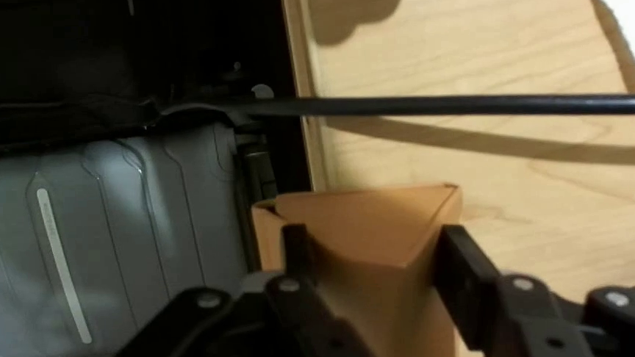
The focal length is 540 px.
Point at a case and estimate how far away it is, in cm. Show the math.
Position in the image: (62, 236)
Edges: (61, 149), (83, 355)
Span in the image = √((83 - 61)² + (355 - 149)²) = 207 px
Real span ≈ 32.5 cm
Depth = focal length × real span / span in the image = 540 × 32.5 / 207 = 84.8 cm
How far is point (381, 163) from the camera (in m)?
0.192
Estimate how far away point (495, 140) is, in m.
0.191
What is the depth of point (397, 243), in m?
0.160
